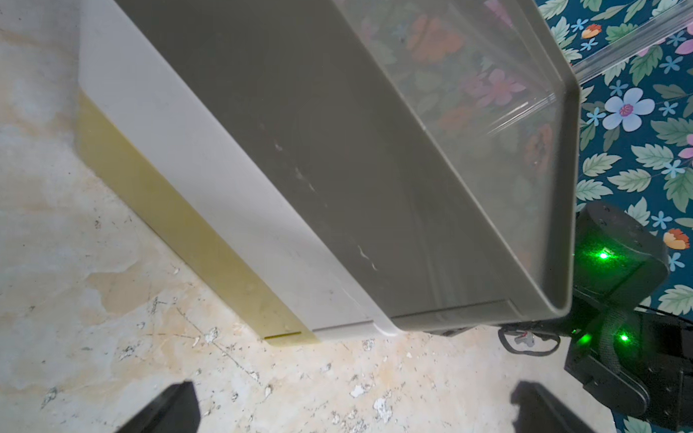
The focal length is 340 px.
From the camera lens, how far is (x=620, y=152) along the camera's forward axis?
0.694m

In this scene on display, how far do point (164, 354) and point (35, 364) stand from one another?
6.3 centimetres

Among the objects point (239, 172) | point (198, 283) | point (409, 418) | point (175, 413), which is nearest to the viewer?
point (175, 413)

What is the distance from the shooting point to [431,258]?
11.8cm

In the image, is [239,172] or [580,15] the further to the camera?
[580,15]

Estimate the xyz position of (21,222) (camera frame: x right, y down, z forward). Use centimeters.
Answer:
(-19.0, 0.3, 20.6)

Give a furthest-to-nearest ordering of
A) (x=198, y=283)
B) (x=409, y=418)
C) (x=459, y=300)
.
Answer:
(x=409, y=418), (x=198, y=283), (x=459, y=300)

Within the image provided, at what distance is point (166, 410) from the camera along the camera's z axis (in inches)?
3.32

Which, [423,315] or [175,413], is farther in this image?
[423,315]

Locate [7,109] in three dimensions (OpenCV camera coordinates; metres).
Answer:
(-0.210, -0.063, 0.218)

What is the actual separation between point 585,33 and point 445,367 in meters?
0.728

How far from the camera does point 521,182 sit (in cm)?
14.2

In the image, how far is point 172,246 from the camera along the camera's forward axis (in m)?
0.243

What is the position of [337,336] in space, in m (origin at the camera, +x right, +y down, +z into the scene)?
(-0.005, 0.064, 0.195)

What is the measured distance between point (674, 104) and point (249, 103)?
0.872 m

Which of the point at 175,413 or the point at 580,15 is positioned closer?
the point at 175,413

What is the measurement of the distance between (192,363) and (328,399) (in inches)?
4.52

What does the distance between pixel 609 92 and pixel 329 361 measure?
0.831 m

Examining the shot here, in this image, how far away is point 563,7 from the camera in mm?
632

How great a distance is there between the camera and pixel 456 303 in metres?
0.126

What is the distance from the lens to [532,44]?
22.2cm

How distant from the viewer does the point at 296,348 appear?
0.927ft

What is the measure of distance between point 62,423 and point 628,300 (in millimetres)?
374
